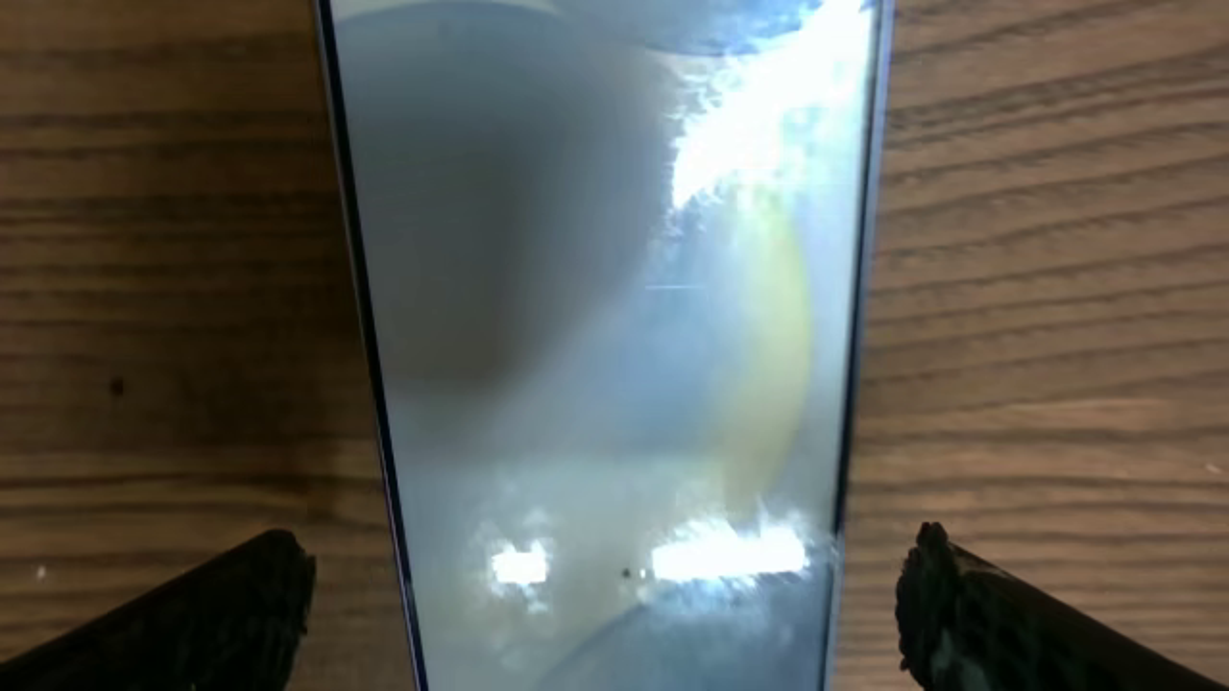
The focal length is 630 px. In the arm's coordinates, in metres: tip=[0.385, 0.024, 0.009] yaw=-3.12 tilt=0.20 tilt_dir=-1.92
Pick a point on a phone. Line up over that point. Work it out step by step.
Phone: pixel (607, 152)
Going straight down, the gripper lands at: (607, 535)
Error right in the image ≈ 0.000 m
Error up in the image ≈ 0.061 m
Image right, in the arm's axes = (cos(yaw), sin(yaw)) = (cos(-3.12), sin(-3.12)) = (-1.000, -0.022)
Image up, in the arm's axes = (-sin(yaw), cos(yaw)) = (0.022, -1.000)
Move = error right × image right + error up × image up = 0.000 × (-1.000, -0.022) + 0.061 × (0.022, -1.000) = (0.001, -0.061) m
New position = tip + move = (0.385, 0.024) + (0.001, -0.061) = (0.386, -0.037) m
Distance to move = √(0.001² + (-0.061)²) = 0.061 m
Lined up before the move (within 0.02 m)? 0.061 ≥ 0.02, so no
